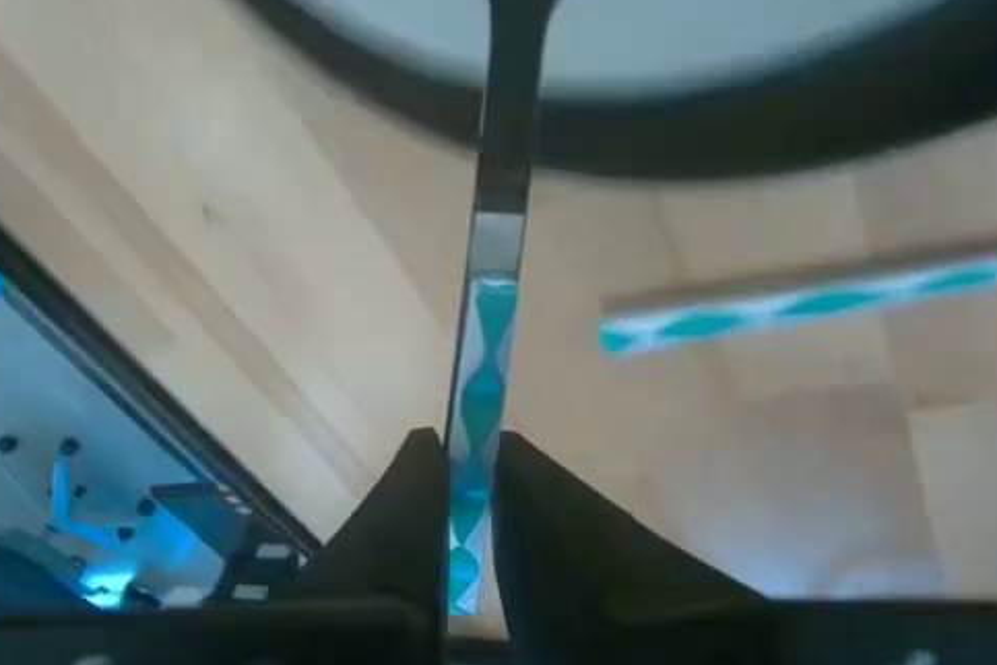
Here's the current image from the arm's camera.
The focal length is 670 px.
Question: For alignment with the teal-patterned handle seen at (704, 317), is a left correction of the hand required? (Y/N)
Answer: N.

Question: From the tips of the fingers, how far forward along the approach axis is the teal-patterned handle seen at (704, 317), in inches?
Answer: 4.5 inches.

